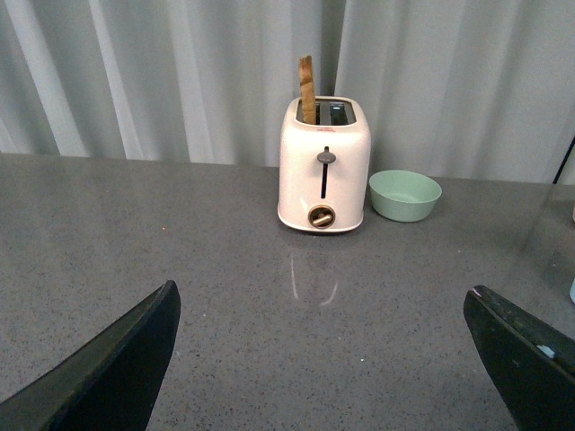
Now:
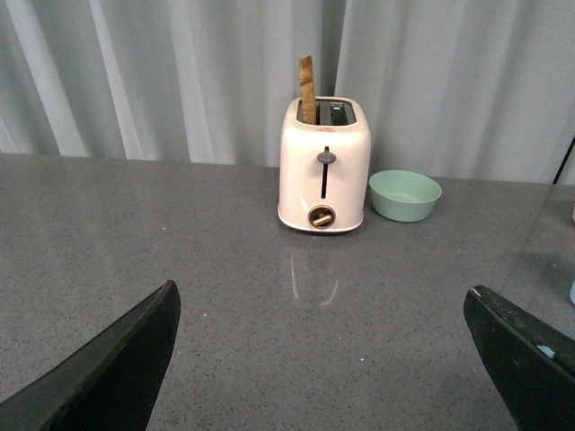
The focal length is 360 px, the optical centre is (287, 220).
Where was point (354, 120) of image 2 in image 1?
[354, 120]
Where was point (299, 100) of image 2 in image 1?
[299, 99]
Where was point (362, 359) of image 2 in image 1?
[362, 360]
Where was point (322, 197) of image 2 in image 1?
[322, 197]
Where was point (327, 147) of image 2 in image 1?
[327, 147]
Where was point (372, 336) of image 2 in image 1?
[372, 336]
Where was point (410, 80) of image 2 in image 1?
[410, 80]
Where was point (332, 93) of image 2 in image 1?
[332, 93]
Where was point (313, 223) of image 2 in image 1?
[312, 223]
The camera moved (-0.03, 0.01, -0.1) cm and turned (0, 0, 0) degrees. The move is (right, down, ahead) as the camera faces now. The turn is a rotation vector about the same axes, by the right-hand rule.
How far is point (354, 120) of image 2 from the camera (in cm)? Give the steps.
Same point in image 1: (354, 120)
Lens distortion: small
Without the rotation = (354, 120) rotated by (0, 0, 0) degrees = (354, 120)
Disparity in x = 354 - 354 = 0 px, too small to triangulate
Estimated depth ≈ 53.7 cm
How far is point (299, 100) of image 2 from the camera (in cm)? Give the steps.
Same point in image 1: (299, 99)
Lens distortion: small
Without the rotation = (299, 99) rotated by (0, 0, 0) degrees = (299, 99)
Disparity in y = 99 - 100 = -1 px, too small to triangulate
Estimated depth ≈ 60.1 cm
